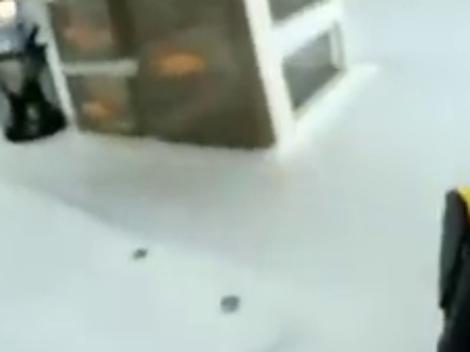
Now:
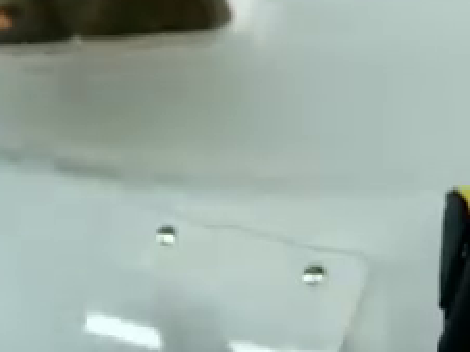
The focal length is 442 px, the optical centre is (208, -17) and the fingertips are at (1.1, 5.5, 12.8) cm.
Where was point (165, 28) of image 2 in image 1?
[224, 143]
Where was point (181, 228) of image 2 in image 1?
[153, 251]
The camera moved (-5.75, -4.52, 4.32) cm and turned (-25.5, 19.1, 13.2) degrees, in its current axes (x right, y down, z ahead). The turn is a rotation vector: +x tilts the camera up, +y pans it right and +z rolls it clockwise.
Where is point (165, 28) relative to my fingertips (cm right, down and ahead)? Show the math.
In image 1: (224, 143)
Lens distortion: small
Corrected for the turn = (224, 143) rotated by (25.5, -19.1, -13.2) degrees = (88, -49)
Disparity in x = 88 - 165 = -77 px
Pixels from centre = 88 - 208 = -120 px
Depth = (focal length · move right - pixels from centre · move ahead) / disparity = (442 · (-5.75) - (-120) · 4.32) / (-77) = (-2541.5 - (-518.4)) / (-77) = -2023.1 / (-77) = 26.3 cm
Right of the camera = (x - centre x) · depth / focal length = (165 - 208) · 26.3 / 442 = -2.6 cm
Down from the camera = (y - centre y) · depth / focal length = (28 - (-17)) · 26.3 / 442 = 2.7 cm
Offset = (right, down, depth) - fingertips = (-2.6, 2.7, 26.3) - (1.1, 5.5, 12.8) = (-3.7, -2.8, 13.5) cm
Between the fingers? no
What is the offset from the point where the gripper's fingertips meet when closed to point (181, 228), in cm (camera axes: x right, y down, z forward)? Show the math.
In image 1: (153, 251)
Lens distortion: too large to triangulate
Estimated depth ≈ 15.7 cm
Right of the camera ≈ -1.1 cm
Down from the camera ≈ 9.7 cm
Offset = (right, down, depth) - fingertips = (-1.1, 9.7, 15.7) - (1.1, 5.5, 12.8) = (-2.2, 4.2, 2.9) cm
Between the fingers? no
